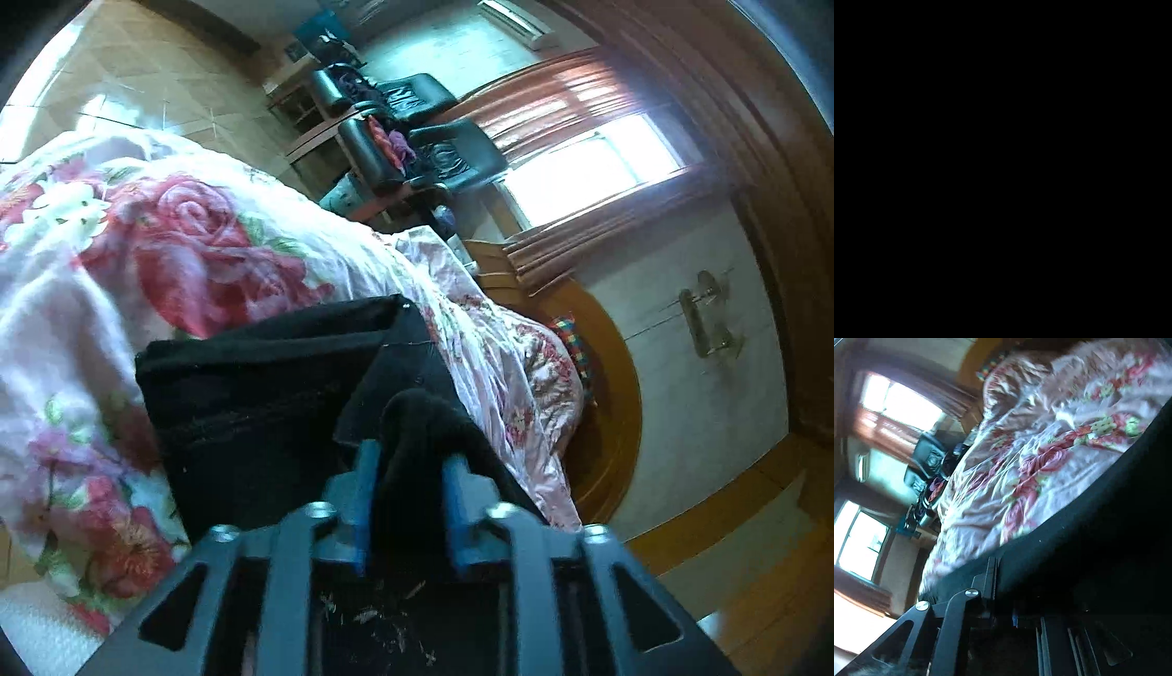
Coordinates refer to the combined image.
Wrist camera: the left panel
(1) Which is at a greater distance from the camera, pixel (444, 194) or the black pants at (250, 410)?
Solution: Pixel (444, 194) is the more distant one.
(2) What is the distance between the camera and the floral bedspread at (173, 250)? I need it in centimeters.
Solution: Looks like 9.7 centimeters.
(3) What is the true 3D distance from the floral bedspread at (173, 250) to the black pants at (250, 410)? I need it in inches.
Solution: approx 2.9 inches
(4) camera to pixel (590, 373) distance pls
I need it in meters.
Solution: Roughly 1.684 meters from the viewpoint.
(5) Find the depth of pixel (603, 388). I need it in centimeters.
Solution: Approximately 167.2 centimeters.
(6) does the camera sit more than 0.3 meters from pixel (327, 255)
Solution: nope
